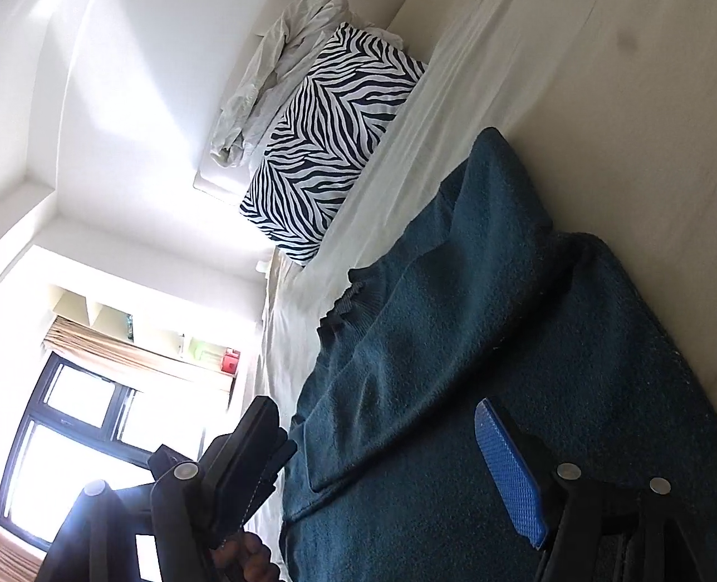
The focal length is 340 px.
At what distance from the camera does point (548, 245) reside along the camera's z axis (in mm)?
164

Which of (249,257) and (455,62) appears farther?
(249,257)

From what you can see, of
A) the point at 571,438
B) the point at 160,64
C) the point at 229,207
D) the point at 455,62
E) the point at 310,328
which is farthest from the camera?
the point at 229,207

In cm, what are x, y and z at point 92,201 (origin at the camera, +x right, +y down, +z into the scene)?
(-199.9, -71.1, 193.7)

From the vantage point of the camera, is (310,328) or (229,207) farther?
(229,207)

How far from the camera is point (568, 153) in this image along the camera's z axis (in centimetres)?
17.9

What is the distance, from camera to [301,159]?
2.623 ft

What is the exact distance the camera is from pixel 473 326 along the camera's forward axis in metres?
0.210

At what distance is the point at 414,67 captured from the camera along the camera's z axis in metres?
0.602

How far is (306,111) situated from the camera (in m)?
0.755

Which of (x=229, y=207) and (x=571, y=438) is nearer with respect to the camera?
(x=571, y=438)

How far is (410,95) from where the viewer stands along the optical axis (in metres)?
0.573

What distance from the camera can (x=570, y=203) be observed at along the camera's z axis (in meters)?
0.169

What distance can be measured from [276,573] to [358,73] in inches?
34.43

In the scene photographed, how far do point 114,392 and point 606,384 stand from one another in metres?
3.090

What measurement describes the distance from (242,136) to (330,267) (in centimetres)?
62.7

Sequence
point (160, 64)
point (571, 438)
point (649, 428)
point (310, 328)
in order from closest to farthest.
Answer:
point (649, 428), point (571, 438), point (310, 328), point (160, 64)

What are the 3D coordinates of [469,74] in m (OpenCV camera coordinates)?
(0.135, -0.275, 0.352)

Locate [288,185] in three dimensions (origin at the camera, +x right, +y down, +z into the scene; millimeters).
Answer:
(-181, -272, 840)

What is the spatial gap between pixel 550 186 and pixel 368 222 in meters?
0.358

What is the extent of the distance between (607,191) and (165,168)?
238.7 cm

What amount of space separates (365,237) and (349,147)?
0.324 m

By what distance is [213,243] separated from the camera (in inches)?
91.39
